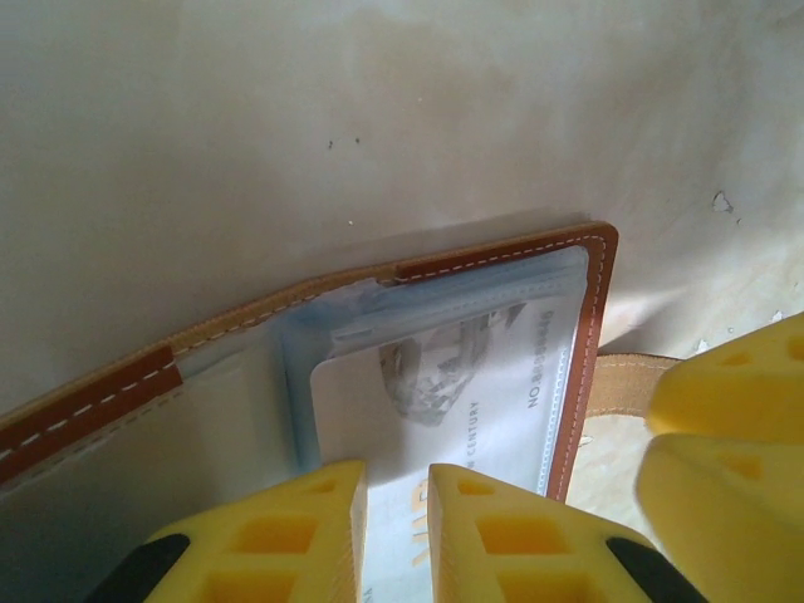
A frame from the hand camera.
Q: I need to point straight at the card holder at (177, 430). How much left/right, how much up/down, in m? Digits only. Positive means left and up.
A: 0.037, 0.017
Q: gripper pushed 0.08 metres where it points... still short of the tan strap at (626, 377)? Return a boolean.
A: False
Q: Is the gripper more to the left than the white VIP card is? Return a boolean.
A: True
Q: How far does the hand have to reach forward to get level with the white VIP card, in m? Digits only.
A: 0.012
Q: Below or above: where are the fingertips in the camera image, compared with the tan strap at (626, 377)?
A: Below
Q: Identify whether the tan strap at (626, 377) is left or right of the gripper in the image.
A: right
